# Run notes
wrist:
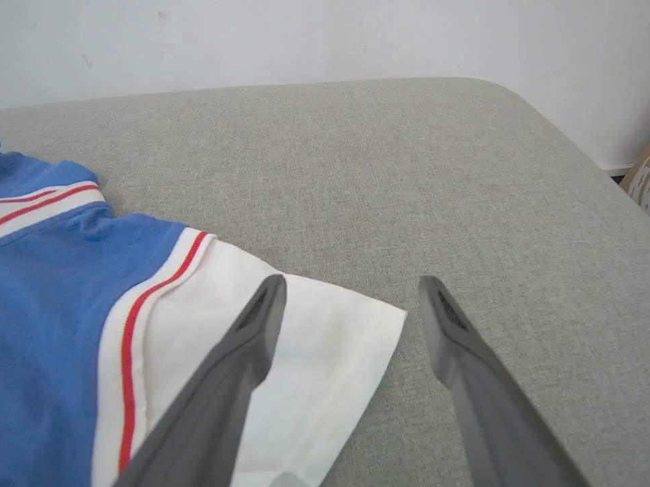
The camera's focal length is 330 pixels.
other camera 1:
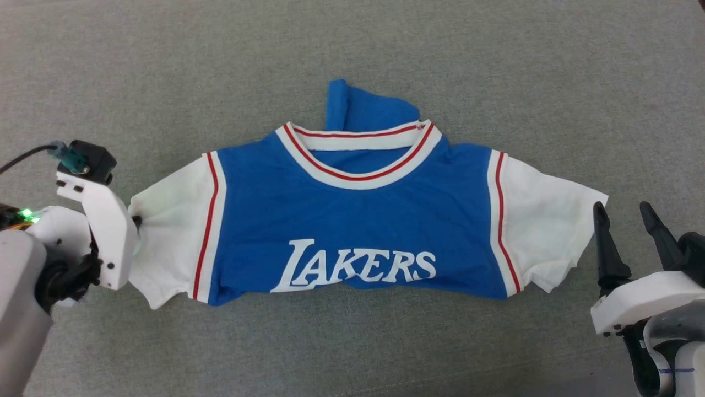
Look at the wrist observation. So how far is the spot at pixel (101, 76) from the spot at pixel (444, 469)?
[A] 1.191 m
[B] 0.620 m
[B] 0.620 m
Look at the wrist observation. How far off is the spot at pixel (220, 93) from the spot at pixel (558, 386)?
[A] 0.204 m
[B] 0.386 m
[B] 0.386 m
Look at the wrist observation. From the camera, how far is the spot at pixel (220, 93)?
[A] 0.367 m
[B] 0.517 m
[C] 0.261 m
[A] 0.367 m
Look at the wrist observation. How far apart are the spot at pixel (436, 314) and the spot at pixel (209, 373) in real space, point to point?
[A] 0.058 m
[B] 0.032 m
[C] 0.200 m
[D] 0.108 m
[A] 0.058 m
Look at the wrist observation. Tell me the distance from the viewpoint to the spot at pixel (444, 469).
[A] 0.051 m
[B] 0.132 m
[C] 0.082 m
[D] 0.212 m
[B] 0.132 m
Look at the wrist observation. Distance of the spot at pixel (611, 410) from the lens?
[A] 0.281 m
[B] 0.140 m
[B] 0.140 m
